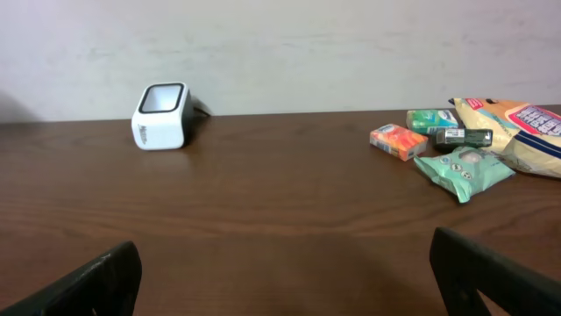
Question: Where would you grab the orange box at (400, 141), its right or left side, to pull it out toward the nearest side edge of the image?
(a) left
(b) right
Answer: b

Question: To move the small teal pack at (427, 121) closer to the middle of the picture, which way would it have to go, right or left?
(a) right
(b) left
Answer: b

Question: Scanning upward from the bottom edge of the image, which of the small teal pack at (427, 121) or the green packet at (466, 170) do you hit last?
(a) the green packet
(b) the small teal pack
Answer: b

Question: Viewed in portrait after a clockwise quarter-turn, does the green packet at (466, 170) lie toward the top or bottom?
(a) top
(b) bottom
Answer: b

